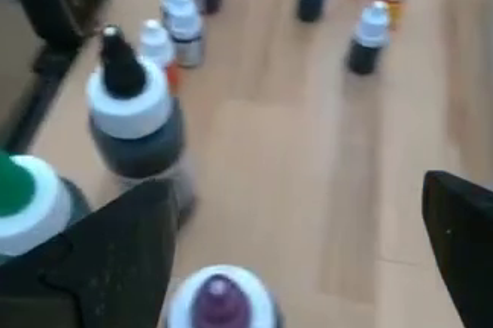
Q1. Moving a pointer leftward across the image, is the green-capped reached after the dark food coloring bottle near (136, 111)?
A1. Yes.

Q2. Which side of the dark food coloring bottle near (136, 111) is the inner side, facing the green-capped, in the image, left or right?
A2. Left.

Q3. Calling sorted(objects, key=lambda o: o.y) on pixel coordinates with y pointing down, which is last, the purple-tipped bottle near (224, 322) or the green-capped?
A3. The purple-tipped bottle.

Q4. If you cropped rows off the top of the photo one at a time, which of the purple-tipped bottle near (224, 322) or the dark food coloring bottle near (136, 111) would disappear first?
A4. The dark food coloring bottle.

